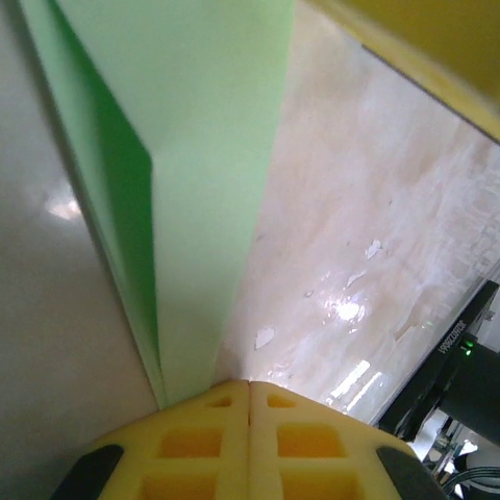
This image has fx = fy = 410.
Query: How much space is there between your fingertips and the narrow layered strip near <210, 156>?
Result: about 6.0 centimeters
